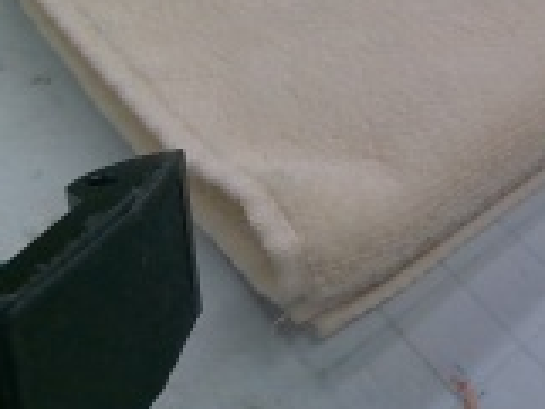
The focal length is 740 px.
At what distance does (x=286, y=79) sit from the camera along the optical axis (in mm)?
181

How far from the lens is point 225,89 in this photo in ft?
0.594

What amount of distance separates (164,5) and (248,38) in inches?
1.05

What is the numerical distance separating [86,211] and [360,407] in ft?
0.293

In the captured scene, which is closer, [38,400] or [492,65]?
[38,400]

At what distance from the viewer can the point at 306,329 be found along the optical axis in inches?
6.61

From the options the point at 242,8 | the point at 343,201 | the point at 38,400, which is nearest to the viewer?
the point at 38,400

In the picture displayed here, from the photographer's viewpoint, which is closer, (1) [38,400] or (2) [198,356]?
(1) [38,400]

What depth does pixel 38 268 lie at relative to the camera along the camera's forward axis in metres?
0.073

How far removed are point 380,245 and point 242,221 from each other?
0.094 ft

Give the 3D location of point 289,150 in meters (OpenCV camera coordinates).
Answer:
(0.004, -0.012, 0.166)

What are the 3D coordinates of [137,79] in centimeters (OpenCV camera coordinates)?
(-3.1, -3.0, 18.5)

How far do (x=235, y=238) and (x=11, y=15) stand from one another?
13.1 centimetres

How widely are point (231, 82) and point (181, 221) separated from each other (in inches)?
3.50

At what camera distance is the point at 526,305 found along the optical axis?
163mm

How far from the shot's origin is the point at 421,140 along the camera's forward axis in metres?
0.161

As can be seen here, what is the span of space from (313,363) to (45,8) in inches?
4.57

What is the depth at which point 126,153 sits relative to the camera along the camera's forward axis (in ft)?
0.679

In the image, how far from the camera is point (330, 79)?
178mm

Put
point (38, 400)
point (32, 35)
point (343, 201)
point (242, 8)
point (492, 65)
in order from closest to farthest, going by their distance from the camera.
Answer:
point (38, 400), point (343, 201), point (492, 65), point (242, 8), point (32, 35)

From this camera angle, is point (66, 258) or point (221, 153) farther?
point (221, 153)

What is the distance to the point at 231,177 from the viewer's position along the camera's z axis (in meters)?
0.156

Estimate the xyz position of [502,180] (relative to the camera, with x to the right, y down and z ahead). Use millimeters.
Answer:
(54, -5, 167)
